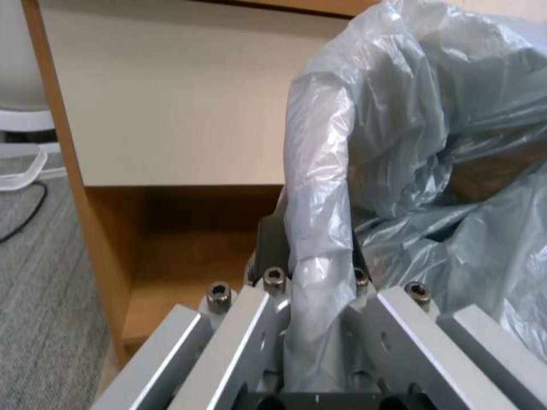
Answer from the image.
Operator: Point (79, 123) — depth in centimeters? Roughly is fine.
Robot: 27 centimeters
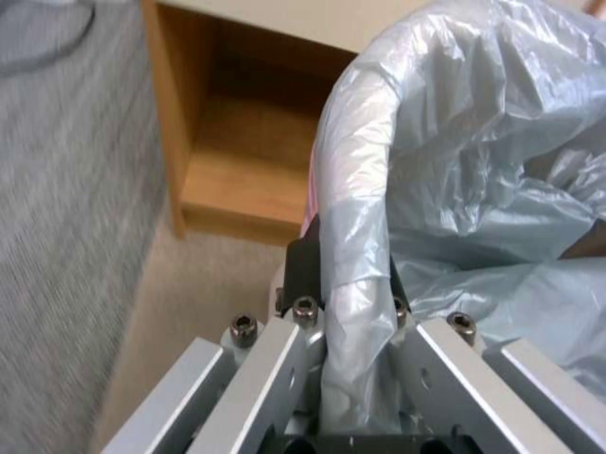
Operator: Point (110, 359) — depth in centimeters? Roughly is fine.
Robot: 37 centimeters
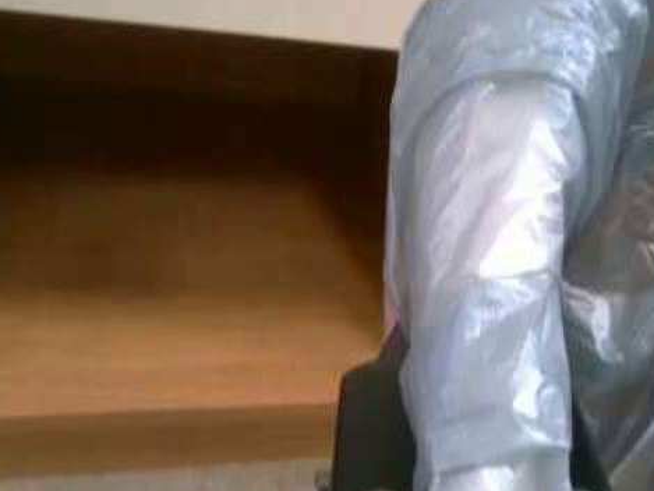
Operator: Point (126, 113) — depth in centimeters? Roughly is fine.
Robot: 63 centimeters
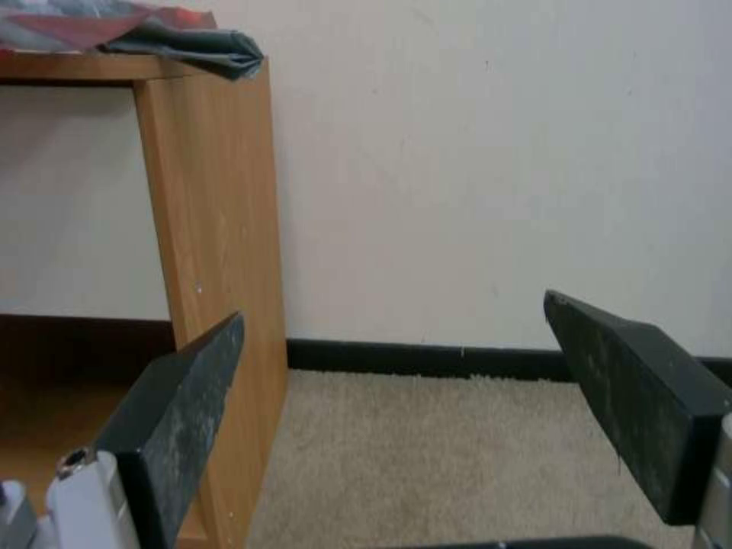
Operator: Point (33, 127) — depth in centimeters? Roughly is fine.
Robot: 28 centimeters
